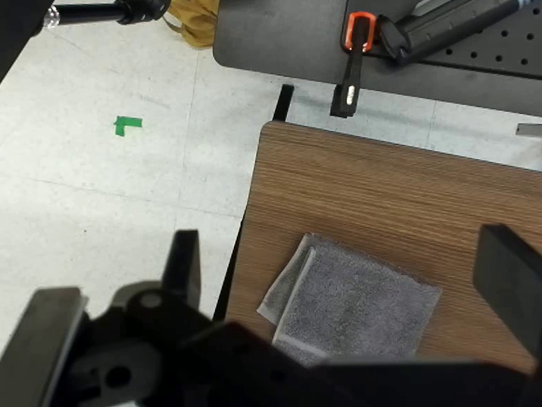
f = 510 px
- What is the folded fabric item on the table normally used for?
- It is normally used for drying or wiping things.
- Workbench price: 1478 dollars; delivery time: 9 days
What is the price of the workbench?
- The workbench costs 1478 dollars.
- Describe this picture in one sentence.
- Seen from above between dark gripper parts, a folded grey cloth lies on a wood-grain table, with a dark surface holding tools beyond it and a pale tiled floor to the left.
- Estimate how far from the lens point (395, 401) is. Reply in plain English.
- The camera is 9.1 centimeters from point (395, 401).
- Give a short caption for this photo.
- Folded grey towel on a wooden table
- Range to the towel at (362, 301)? Reply in plain English.
- The camera is 60.7 centimeters from the towel at (362, 301).
- What's the distance from my viewpoint to point (470, 118)? Reply in plain English.
- It's about 136.3 centimeters away.
- Length of the straight line joining point (184, 32) and the towel at (362, 301)? Reply in plain English.
- It comes to 92.0 centimeters.
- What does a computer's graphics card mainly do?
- It processes and produces the images shown on the screen.
